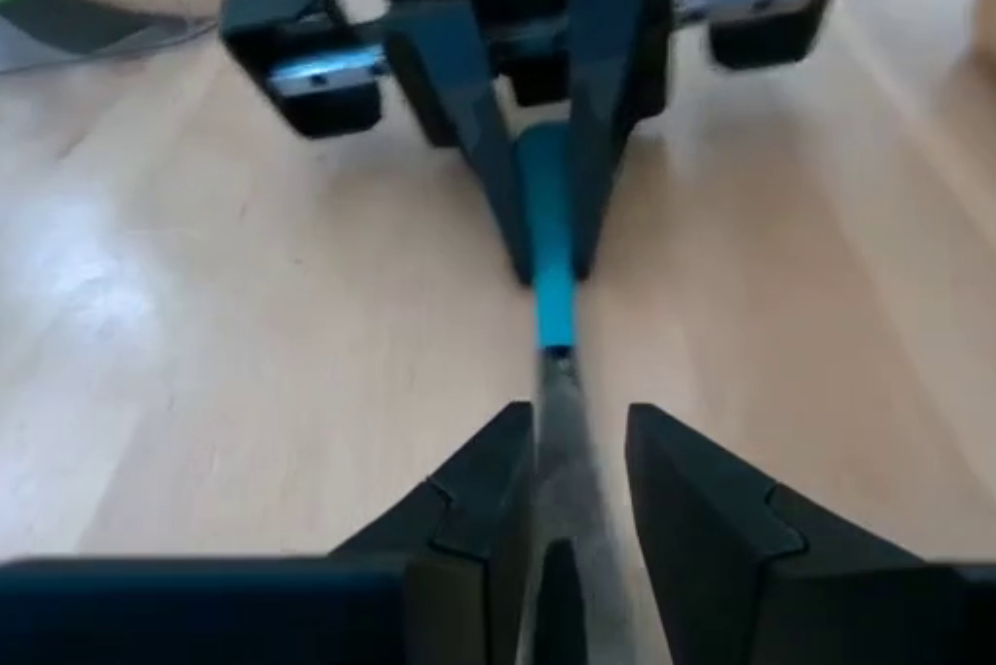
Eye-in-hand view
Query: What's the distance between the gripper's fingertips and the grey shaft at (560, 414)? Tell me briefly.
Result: Distance from the claw tips to the grey shaft at (560, 414) is estimated at 3.5cm.
